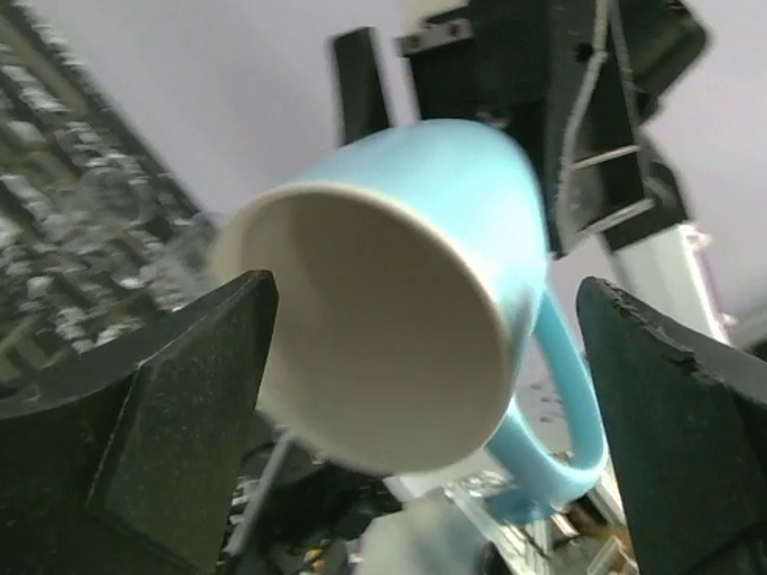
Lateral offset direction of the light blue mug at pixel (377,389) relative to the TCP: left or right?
left
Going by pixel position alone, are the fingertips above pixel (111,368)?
yes
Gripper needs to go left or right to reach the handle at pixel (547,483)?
right
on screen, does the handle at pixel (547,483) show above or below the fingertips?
below
